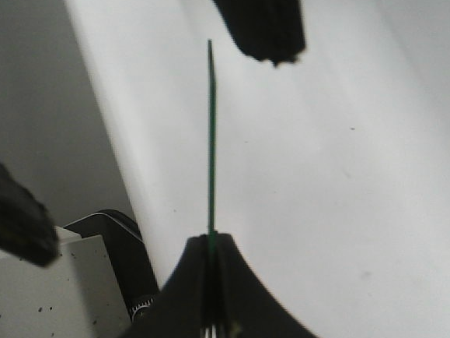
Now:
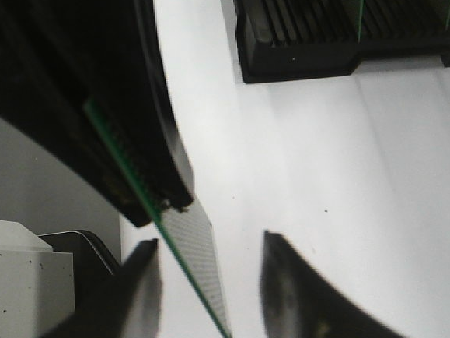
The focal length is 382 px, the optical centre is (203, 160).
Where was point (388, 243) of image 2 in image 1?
[430, 145]
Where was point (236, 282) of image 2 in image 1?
[273, 231]
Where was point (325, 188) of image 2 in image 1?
[345, 103]
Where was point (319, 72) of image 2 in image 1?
out of view
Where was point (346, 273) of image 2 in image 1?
[390, 191]
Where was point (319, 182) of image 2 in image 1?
[337, 99]
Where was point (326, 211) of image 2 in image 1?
[352, 129]
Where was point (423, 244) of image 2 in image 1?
out of view
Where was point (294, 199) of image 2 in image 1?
[314, 126]
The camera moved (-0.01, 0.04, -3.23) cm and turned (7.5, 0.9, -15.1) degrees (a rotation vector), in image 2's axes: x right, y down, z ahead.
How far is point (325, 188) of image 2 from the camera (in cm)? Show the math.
Match in image 1: (345, 103)
Lens distortion: small
With the camera's turn undone = (345, 103) rotated by (-7.5, -0.9, 15.1) degrees = (341, 191)
Shift in x = 341 − 325 = 16 px
Pixels from centre = 341 − 203 = 138 px
Depth = (focal length × move right − pixels from centre × move ahead) / shift = (382 × (-0.01) − 138 × (-3.23)) / 16 = (-3.82 − (-445.74)) / 16 = 441.92 / 16 = 27.6 cm
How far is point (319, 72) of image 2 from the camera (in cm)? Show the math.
Match in image 1: out of view, so can't triangulate
Depth ≈ 32.6 cm
